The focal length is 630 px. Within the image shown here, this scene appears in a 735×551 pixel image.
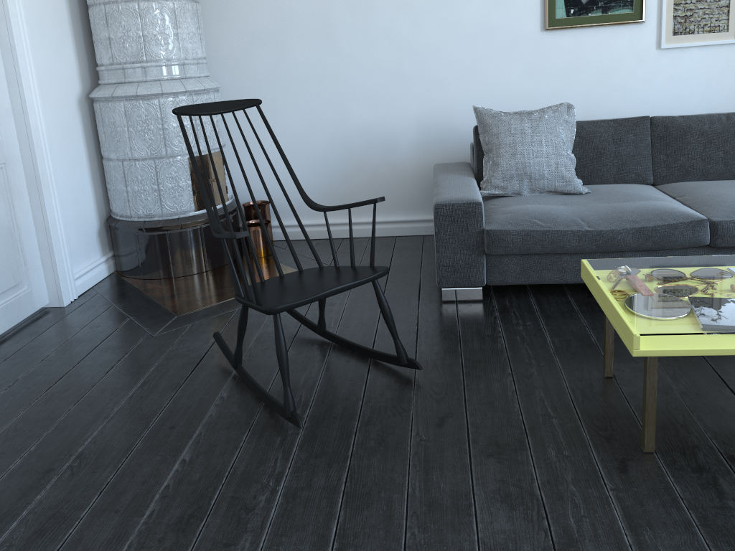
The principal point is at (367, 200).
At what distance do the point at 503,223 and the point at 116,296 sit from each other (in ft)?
6.68

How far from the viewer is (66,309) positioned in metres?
3.20

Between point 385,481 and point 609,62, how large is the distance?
2.87 m

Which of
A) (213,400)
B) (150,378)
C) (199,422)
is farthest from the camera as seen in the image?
(150,378)

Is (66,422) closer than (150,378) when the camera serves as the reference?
Yes

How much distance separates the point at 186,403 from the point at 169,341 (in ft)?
1.89

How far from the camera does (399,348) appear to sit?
90.5 inches

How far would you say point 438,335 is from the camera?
261 centimetres

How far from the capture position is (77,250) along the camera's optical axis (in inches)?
135

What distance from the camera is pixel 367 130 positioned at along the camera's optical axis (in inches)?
155

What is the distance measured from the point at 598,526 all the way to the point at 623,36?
2.90 m

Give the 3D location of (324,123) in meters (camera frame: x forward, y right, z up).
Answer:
(3.96, -0.27, 0.48)

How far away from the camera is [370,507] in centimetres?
165

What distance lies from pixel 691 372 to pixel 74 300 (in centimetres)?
290

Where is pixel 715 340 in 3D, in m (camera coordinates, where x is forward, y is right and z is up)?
(1.66, 0.91, -0.37)

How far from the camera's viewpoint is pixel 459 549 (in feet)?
4.87

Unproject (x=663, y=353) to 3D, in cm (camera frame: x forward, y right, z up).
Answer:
(163, 77, -40)

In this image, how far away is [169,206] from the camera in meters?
3.49

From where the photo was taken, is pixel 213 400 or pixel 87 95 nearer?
pixel 213 400

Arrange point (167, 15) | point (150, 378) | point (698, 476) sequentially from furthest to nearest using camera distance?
point (167, 15), point (150, 378), point (698, 476)

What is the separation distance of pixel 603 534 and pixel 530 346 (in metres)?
0.98

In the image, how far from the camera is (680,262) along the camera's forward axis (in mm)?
11100

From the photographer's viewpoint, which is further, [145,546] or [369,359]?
[369,359]
